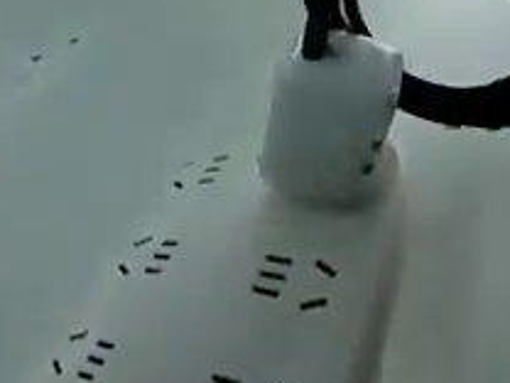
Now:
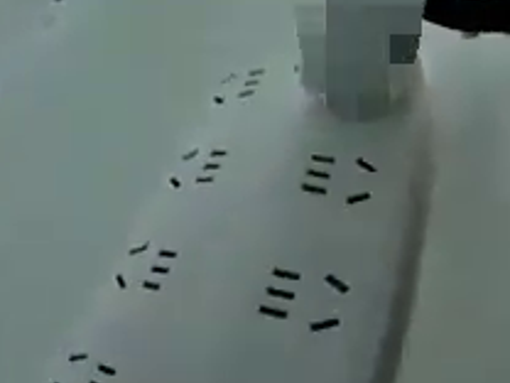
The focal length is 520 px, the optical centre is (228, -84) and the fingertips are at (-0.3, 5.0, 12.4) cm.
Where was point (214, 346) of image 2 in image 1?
out of view
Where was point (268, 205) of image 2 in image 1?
[216, 304]
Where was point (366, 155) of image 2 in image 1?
[326, 257]
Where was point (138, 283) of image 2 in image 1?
[73, 371]
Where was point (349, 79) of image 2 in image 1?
[315, 170]
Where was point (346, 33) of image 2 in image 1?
[313, 121]
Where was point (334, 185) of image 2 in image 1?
[288, 289]
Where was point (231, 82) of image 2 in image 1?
[193, 167]
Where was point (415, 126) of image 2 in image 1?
[386, 220]
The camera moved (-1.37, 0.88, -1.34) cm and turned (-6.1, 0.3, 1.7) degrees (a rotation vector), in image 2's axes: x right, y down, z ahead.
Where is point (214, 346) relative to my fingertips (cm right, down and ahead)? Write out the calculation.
Match in image 1: out of view, so can't triangulate
Depth ≈ 10.3 cm
Right of the camera ≈ -0.4 cm
Down from the camera ≈ 11.4 cm
From the fingertips = (right, down, depth) - fingertips = (-0.4, 11.4, 10.3) - (-0.3, 5.0, 12.4) = (-0.1, 6.4, -2.1) cm
If I closed now, would that point be between the fingertips? no
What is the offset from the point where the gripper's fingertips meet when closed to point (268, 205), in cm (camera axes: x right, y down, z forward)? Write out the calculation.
Match in image 1: (216, 304)
Lens distortion: too large to triangulate
Depth ≈ 14.6 cm
Right of the camera ≈ 1.3 cm
Down from the camera ≈ 9.1 cm
From the fingertips = (right, down, depth) - fingertips = (1.3, 9.1, 14.6) - (-0.3, 5.0, 12.4) = (1.6, 4.1, 2.2) cm
If I closed now, would that point be between the fingertips? no
